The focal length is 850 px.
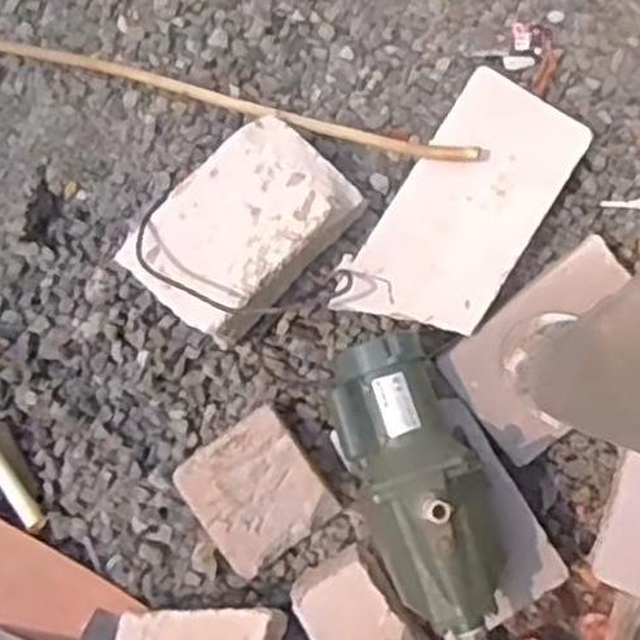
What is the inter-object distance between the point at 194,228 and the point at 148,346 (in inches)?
7.71

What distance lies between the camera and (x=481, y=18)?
130.4cm

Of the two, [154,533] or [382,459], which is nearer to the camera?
[382,459]

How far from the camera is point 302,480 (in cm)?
121.4

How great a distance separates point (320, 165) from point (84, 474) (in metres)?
0.571

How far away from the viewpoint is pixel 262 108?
4.144 feet

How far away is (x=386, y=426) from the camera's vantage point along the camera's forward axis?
1.090 m

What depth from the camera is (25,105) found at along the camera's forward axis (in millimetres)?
1343

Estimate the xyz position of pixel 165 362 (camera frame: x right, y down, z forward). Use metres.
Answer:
(-0.220, 0.059, 1.261)

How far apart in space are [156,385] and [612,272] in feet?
2.179

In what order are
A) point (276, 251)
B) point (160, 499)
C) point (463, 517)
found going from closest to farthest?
point (463, 517) < point (276, 251) < point (160, 499)

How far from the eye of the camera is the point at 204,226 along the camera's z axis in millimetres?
1182

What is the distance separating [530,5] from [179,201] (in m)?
0.634

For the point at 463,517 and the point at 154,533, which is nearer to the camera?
the point at 463,517

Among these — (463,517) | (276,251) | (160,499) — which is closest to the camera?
(463,517)

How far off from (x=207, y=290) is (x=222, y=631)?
45.3 centimetres

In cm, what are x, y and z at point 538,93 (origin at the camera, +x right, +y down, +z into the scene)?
(32.7, -33.9, 123.7)

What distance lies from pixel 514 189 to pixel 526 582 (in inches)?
20.90

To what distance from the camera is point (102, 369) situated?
1273 mm

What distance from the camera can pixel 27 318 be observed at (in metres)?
1.278

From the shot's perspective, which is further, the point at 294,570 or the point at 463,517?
the point at 294,570

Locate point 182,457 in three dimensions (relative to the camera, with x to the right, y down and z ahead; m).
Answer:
(-0.195, 0.195, 1.262)

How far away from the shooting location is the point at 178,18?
1334 mm
